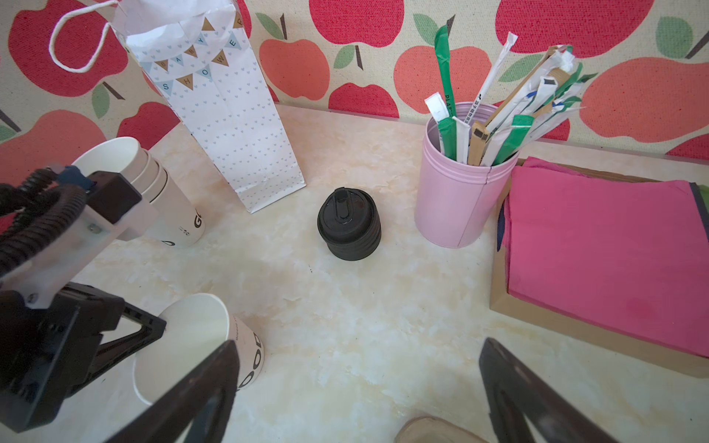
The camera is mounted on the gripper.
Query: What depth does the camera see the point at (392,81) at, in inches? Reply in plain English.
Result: The point at (392,81) lies at roughly 21.1 in from the camera.
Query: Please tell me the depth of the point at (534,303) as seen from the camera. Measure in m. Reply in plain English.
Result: From the lens, the point at (534,303) is about 0.270 m away.
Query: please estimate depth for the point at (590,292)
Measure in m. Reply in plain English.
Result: From the lens, the point at (590,292) is about 0.273 m away.
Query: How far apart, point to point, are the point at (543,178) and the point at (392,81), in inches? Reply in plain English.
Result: The distance separating the point at (543,178) and the point at (392,81) is roughly 13.5 in.
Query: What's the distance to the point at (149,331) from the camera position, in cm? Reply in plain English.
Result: The depth of the point at (149,331) is 21.5 cm.
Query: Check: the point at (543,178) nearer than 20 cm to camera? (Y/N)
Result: N
